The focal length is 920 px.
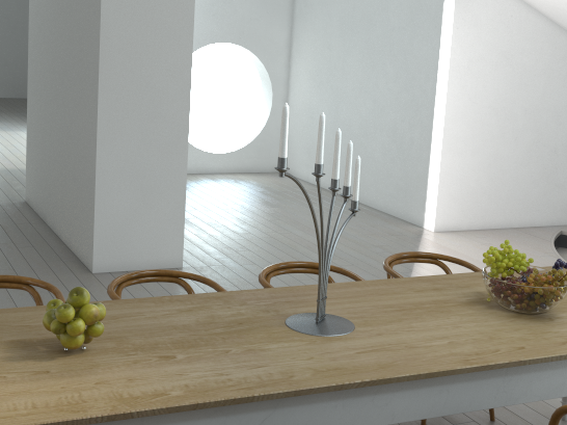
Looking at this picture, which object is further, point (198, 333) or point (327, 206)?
point (327, 206)

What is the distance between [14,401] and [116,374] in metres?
0.35

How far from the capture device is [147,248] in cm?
697

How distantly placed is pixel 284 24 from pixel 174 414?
9163 millimetres

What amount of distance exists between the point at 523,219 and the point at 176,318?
659 centimetres

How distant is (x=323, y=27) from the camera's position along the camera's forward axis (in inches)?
424

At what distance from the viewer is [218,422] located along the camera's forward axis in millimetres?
2837

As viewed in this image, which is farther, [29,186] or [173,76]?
[29,186]

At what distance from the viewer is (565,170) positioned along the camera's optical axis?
374 inches

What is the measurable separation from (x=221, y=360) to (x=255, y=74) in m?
23.2

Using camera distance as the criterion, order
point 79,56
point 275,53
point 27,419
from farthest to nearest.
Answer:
point 275,53 > point 79,56 > point 27,419

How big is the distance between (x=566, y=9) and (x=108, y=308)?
6.42 m

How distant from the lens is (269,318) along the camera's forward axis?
3.54m

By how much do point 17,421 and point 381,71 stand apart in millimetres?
7613

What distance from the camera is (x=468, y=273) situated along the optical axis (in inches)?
172

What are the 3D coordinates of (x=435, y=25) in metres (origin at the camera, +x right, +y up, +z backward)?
(1.46, 1.80, -8.77)

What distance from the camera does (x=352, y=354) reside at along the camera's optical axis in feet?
10.6

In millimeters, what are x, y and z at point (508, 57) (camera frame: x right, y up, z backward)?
(2184, 1504, -8894)

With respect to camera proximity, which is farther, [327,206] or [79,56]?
[327,206]

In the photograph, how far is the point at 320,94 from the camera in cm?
1089

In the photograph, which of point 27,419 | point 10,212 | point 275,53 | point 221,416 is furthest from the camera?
point 275,53

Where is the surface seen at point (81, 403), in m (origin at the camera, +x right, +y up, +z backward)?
(-0.58, -0.55, -2.69)

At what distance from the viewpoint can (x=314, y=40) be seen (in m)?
11.0
